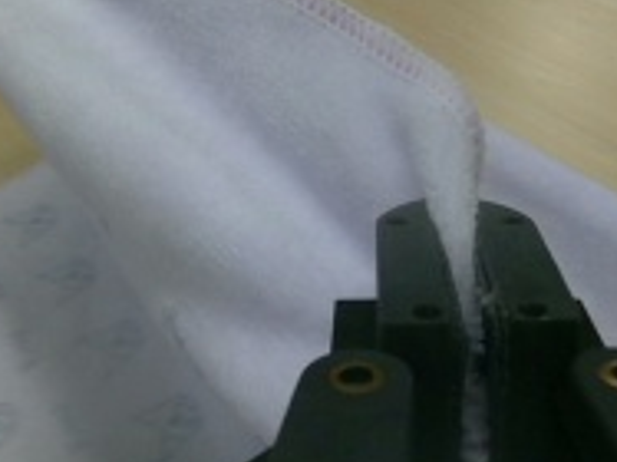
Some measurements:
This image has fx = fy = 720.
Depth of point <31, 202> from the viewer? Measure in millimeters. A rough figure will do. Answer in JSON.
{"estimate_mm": 409}
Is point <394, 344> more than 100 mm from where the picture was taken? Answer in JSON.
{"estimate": false}
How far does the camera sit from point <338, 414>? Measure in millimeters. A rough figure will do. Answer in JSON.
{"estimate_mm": 66}
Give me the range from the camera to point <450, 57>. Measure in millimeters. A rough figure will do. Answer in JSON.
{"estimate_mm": 439}
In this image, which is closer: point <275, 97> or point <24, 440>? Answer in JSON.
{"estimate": "point <275, 97>"}
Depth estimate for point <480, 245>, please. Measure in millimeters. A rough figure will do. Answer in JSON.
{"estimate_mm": 97}
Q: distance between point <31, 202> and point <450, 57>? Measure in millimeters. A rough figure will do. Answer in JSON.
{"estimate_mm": 258}
